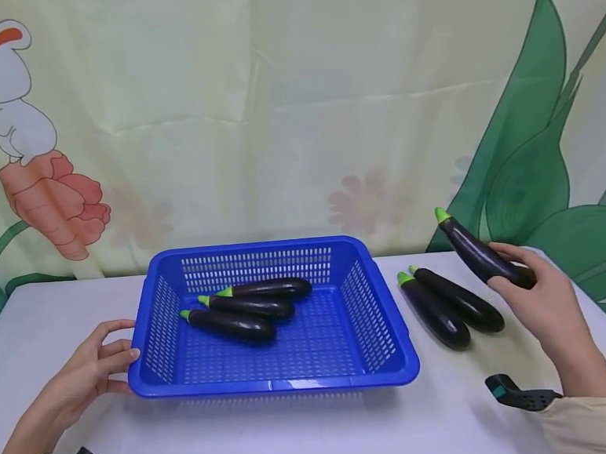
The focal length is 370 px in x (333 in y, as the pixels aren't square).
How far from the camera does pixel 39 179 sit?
19.99 inches

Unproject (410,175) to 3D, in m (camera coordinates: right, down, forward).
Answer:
(0.172, -0.095, 0.666)

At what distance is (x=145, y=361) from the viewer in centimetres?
44.3

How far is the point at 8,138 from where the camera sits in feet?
1.50

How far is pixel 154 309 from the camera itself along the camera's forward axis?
1.687 feet

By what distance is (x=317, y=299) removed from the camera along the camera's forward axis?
0.65 metres

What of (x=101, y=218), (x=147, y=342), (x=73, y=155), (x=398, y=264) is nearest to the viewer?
(x=147, y=342)

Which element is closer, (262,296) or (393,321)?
(393,321)

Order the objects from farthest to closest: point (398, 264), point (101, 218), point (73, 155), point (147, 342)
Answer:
point (398, 264) → point (101, 218) → point (73, 155) → point (147, 342)

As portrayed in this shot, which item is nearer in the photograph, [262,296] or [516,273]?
[516,273]

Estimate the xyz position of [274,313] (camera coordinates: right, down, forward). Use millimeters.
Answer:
(-47, 156, 602)

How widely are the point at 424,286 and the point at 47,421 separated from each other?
581 millimetres

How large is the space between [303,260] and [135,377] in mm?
333

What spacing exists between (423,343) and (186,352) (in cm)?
35.9

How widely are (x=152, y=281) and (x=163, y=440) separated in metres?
0.24

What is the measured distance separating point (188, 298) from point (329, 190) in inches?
12.65

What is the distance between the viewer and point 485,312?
0.62m

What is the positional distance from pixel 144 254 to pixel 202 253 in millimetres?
164

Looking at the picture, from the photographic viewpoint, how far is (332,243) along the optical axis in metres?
0.63

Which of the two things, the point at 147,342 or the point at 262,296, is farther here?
the point at 262,296

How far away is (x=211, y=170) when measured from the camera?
1.927ft

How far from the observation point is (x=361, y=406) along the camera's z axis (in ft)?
1.71

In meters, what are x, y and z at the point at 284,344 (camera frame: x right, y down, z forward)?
(-0.029, 0.203, 0.577)
